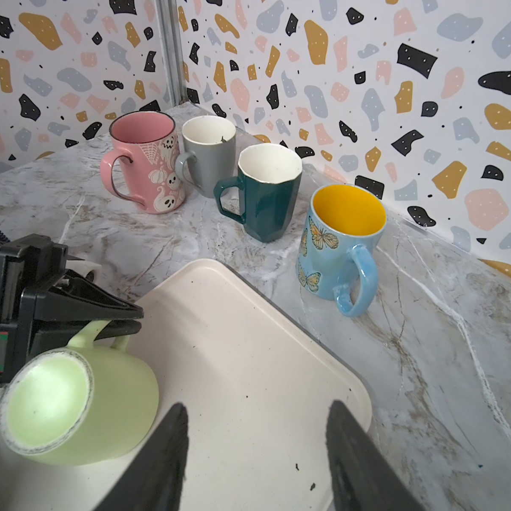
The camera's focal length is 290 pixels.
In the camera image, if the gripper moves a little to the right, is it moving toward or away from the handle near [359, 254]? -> toward
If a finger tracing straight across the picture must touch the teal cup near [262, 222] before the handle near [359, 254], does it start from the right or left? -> left
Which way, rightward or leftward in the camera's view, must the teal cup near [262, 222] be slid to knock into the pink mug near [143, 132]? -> leftward
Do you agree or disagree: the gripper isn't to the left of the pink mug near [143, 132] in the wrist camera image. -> agree
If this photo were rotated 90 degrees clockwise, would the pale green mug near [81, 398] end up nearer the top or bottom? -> top
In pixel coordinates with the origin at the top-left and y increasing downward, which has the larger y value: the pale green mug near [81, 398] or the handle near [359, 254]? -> the pale green mug
